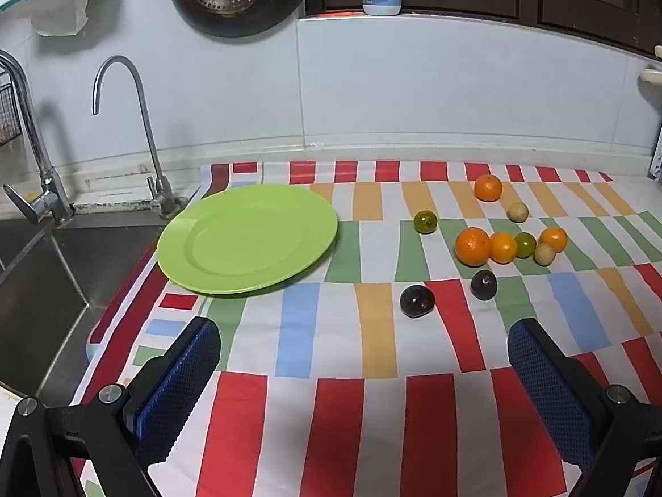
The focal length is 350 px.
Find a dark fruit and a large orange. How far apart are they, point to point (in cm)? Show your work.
Dark fruit: at (417, 300), depth: about 29.8 cm
Large orange: at (473, 243), depth: about 34.7 cm
Offset in the image plane: about 8.1 cm
Depth offset = 34.7 - 29.8 = 4.9 cm
Distance = sqrt(offset in the image plane^2 + depth offset^2) = sqrt(8.1^2 + 4.9^2) = 9.5 cm
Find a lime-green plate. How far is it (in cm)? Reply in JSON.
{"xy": [243, 238], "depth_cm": 40.3}
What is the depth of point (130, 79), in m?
0.466
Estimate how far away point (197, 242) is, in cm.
39.4
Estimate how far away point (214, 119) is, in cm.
52.1
